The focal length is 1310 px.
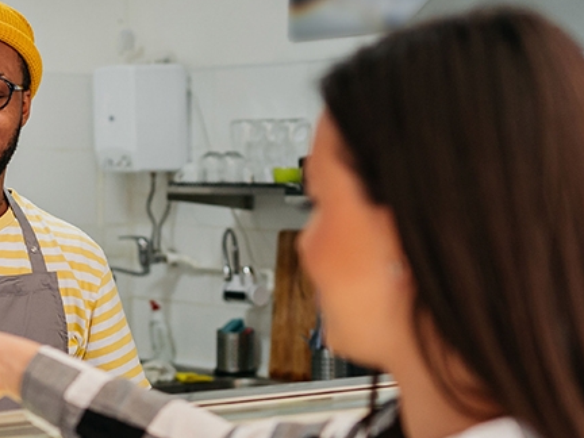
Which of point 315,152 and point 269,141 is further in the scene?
point 269,141

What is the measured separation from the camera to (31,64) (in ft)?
7.04

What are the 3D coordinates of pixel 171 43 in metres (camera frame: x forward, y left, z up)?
(4.91, 0.45, 0.66)

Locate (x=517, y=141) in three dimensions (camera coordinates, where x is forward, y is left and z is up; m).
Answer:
(0.75, -0.13, 0.04)

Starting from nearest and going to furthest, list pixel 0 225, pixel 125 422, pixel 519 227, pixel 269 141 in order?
pixel 519 227 → pixel 125 422 → pixel 0 225 → pixel 269 141

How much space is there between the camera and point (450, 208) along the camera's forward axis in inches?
29.6

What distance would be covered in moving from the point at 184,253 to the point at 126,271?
254 mm

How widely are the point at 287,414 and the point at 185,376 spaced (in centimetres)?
306

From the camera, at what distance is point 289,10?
4.41m

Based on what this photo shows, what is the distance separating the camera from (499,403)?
787 millimetres

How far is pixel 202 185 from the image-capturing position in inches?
177

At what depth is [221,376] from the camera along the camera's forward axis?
451cm

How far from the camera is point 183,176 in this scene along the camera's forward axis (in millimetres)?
4625

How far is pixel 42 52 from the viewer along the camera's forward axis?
16.0ft

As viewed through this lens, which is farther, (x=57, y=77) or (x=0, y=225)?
(x=57, y=77)

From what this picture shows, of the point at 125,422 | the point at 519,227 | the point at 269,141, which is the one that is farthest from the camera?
the point at 269,141

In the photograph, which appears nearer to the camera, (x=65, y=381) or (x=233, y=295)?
(x=65, y=381)

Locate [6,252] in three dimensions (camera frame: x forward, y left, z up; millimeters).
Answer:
(2137, 470, -54)

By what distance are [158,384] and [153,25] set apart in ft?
4.71

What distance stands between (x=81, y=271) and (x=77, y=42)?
9.48ft

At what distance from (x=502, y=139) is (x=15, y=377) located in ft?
1.93

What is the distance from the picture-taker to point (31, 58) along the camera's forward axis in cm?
214

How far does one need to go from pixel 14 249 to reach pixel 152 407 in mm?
1086
